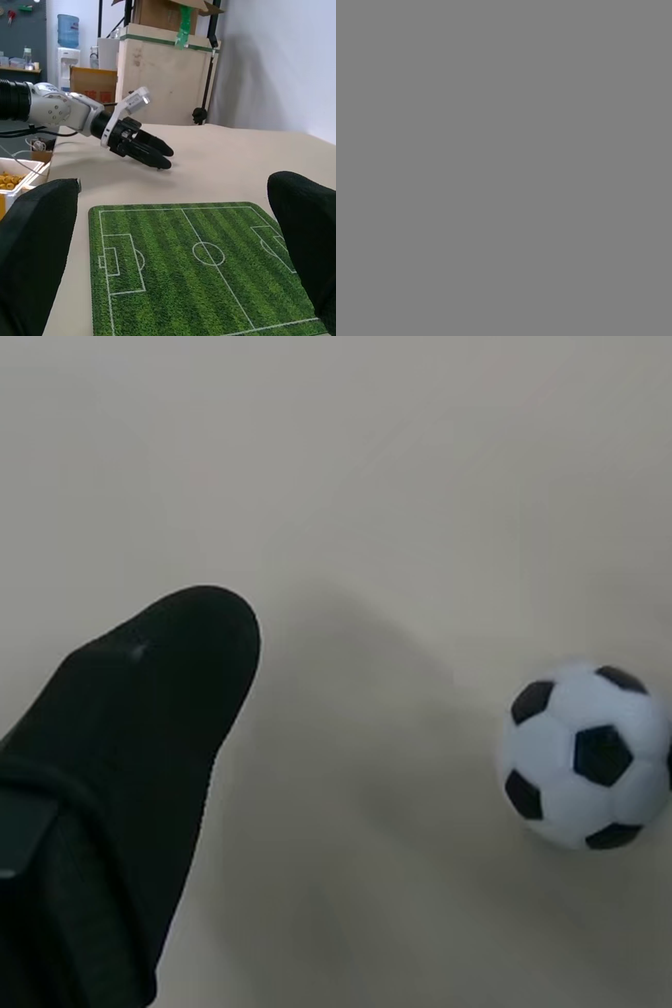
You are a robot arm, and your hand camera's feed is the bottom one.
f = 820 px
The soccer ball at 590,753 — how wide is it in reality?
about 2.2cm

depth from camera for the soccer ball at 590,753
about 10.0cm

